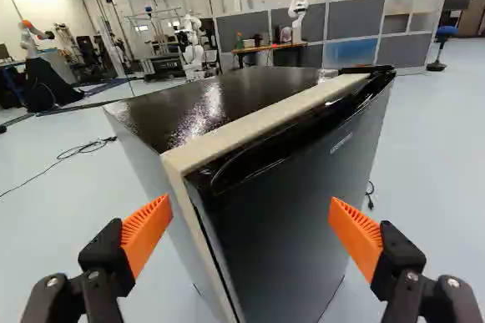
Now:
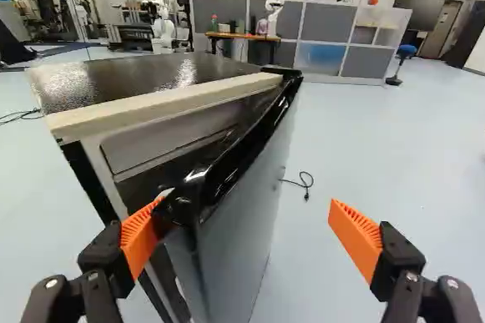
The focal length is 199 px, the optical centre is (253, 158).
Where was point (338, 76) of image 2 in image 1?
hidden
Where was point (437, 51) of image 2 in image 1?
[474, 28]
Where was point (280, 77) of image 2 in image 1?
[368, 76]
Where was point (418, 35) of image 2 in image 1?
[451, 15]
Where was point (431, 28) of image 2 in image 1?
[465, 5]
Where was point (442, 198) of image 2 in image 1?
out of view
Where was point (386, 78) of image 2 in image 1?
[427, 65]
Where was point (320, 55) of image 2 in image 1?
[349, 52]
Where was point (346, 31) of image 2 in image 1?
[376, 23]
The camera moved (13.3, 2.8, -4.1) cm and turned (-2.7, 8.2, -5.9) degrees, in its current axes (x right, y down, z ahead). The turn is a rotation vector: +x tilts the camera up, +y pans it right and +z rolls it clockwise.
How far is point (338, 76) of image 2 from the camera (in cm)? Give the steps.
Match in image 1: hidden, so can't triangulate
Estimated depth ≈ 364.7 cm
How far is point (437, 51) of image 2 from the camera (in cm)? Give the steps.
Match in image 1: (474, 28)
Lens distortion: too large to triangulate
Estimated depth ≈ 679.0 cm
